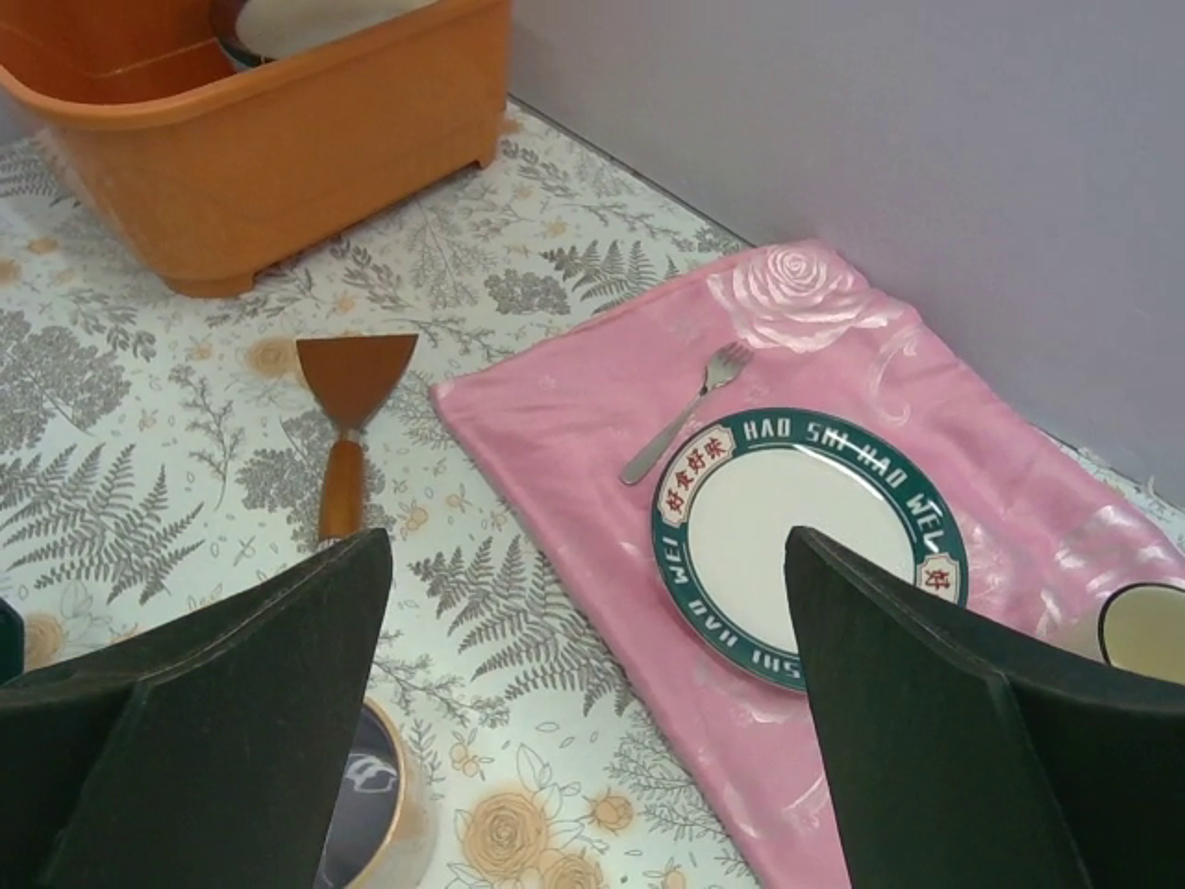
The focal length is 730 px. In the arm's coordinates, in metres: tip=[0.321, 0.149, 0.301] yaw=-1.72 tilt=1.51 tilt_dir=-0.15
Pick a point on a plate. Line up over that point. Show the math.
Plate: at (760, 473)
Going straight down, the gripper lands at: (550, 813)
Gap right in the picture ≈ 0.132 m
Gap up in the picture ≈ 0.211 m
Picture right, in the arm's axes = (cos(yaw), sin(yaw)) = (cos(-1.72), sin(-1.72)) = (-0.149, -0.989)
Picture up, in the arm's axes = (-sin(yaw), cos(yaw)) = (0.989, -0.149)
Move = gap right × picture right + gap up × picture up = 0.132 × (-0.149, -0.989) + 0.211 × (0.989, -0.149) = (0.189, -0.162) m
Goal = tip + move = (0.321, 0.149) + (0.189, -0.162) = (0.510, -0.013) m
Length of the move = √(0.189² + (-0.162)²) = 0.249 m
Lined up before moving (within 0.02 m)? 0.249 ≥ 0.02, so no
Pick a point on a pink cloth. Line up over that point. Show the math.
Pink cloth: at (548, 421)
Going straight down, the gripper lands at: (550, 813)
Gap right in the picture ≈ -0.013 m
Gap up in the picture ≈ 0.247 m
Picture right, in the arm's axes = (cos(yaw), sin(yaw)) = (cos(-1.72), sin(-1.72)) = (-0.149, -0.989)
Picture up, in the arm's axes = (-sin(yaw), cos(yaw)) = (0.989, -0.149)
Move = gap right × picture right + gap up × picture up = -0.013 × (-0.149, -0.989) + 0.247 × (0.989, -0.149) = (0.246, -0.024) m
Goal = tip + move = (0.321, 0.149) + (0.246, -0.024) = (0.567, 0.125) m
Length of the move = √(0.246² + (-0.024)²) = 0.247 m
Lined up before moving (within 0.02 m)? 0.247 ≥ 0.02, so no
